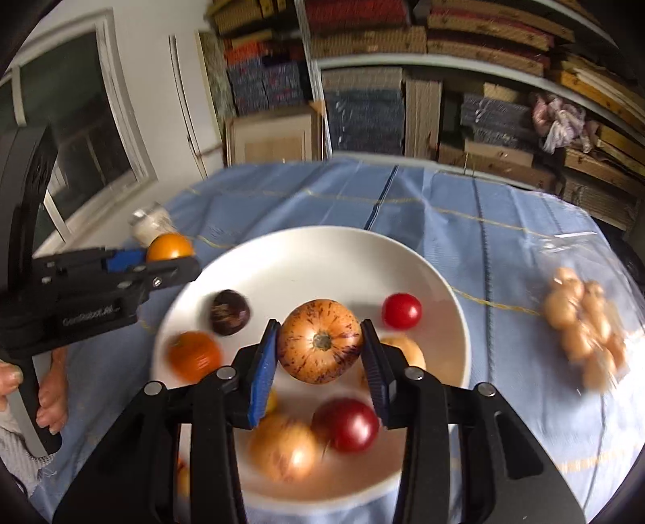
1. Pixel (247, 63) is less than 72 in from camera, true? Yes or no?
yes
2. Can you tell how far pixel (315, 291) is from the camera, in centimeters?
Depth: 24.3 cm.
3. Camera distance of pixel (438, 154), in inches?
Roughly 38.8 in from the viewpoint.
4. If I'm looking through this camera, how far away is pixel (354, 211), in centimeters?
It's about 35.6 cm away.
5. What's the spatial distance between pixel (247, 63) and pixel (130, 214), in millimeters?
They're about 1095 mm apart.
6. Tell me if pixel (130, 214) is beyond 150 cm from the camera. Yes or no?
no
